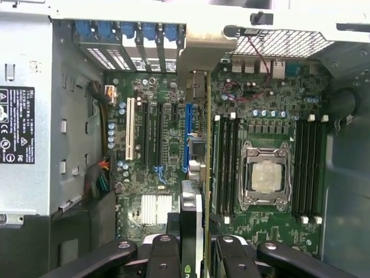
(1) what depth is the motherboard at column 262, row 117 at
Solution: About 14 in.
(2) Tell me the distance from the camera to the point at column 150, row 222.
Solution: About 14 in.
(3) Tell me how far into the scene the gpu at column 191, row 206 sits, measured from the camera.
Solution: About 5 in.
(4) how much further back is the point at column 74, row 209 compared to the point at column 165, row 277
Solution: About 6 in.
(5) How far off is the point at column 161, row 37 from whoever took this picture?
Solution: About 9 in.
(6) From where this photo was taken, how far away is the point at column 344, row 260?
Solution: About 12 in.
(7) Find the distance between the point at column 92, row 18 and the camera.
Solution: About 8 in.
(8) What is the depth value of the point at column 62, row 36?
Solution: About 9 in.
